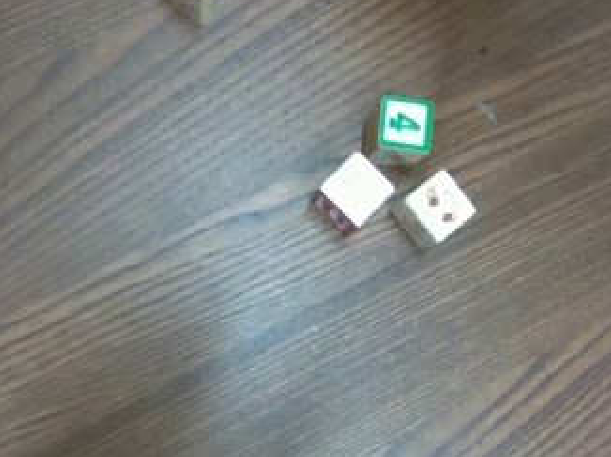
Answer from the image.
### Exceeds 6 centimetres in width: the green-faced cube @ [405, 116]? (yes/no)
no

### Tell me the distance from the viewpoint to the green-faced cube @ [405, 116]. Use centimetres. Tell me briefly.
The green-faced cube @ [405, 116] sits about 33.6 centimetres away.

